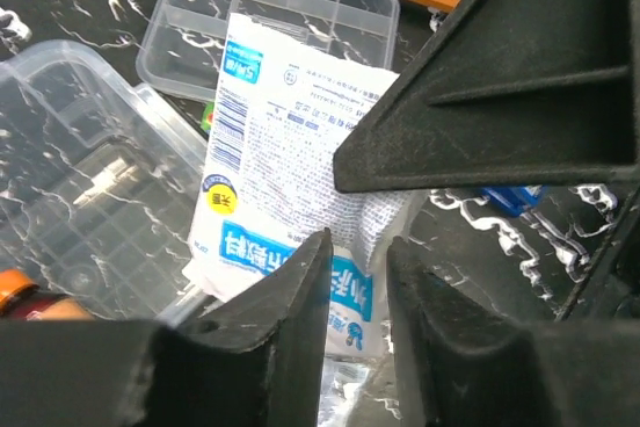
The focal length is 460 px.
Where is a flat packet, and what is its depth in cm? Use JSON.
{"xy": [291, 129], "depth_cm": 14.7}
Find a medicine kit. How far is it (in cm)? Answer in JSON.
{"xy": [70, 106], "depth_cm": 30.0}
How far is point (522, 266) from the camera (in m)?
0.415
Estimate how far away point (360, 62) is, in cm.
42.8
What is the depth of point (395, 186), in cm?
12.6
